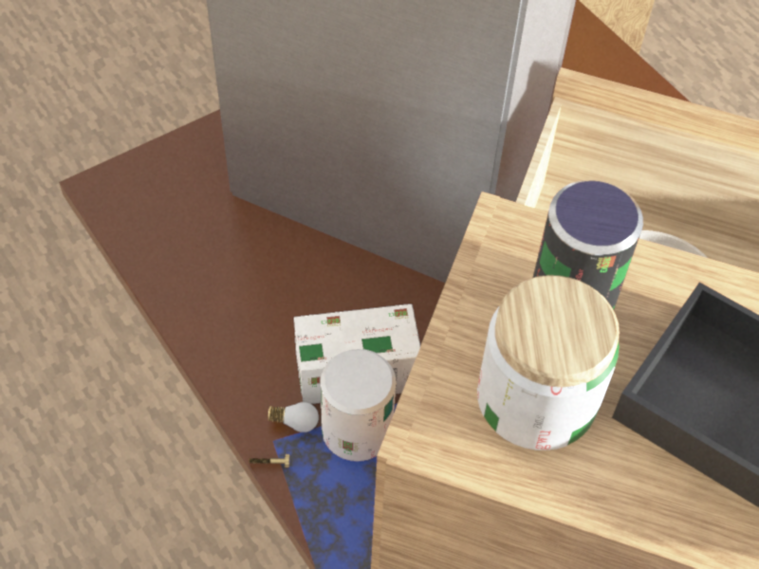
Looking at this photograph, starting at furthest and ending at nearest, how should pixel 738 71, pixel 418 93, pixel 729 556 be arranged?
pixel 738 71 → pixel 418 93 → pixel 729 556

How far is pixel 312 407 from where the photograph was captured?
1.213 metres

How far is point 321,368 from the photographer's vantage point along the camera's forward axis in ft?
3.890

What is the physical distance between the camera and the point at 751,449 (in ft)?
2.762

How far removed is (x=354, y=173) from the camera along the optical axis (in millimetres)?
1257

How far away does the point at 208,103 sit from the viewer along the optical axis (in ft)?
8.983

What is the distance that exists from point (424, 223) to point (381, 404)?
0.238 meters

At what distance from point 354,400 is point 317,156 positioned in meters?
0.292

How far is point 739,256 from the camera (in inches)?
45.03

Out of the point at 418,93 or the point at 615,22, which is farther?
the point at 615,22

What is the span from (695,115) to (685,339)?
262mm

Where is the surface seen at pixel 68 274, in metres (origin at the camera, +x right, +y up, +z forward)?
(-0.657, 0.021, 2.452)

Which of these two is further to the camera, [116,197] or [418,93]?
[116,197]

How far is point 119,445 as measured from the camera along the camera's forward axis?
2231mm

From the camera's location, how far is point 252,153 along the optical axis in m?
1.316

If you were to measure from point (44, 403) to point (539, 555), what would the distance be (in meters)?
1.613

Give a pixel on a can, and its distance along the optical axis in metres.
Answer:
(590, 236), 0.798 metres

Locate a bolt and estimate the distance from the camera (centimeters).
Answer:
[271, 461], 119.4 centimeters

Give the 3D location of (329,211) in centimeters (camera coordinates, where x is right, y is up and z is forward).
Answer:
(-5.7, 8.5, 133.4)
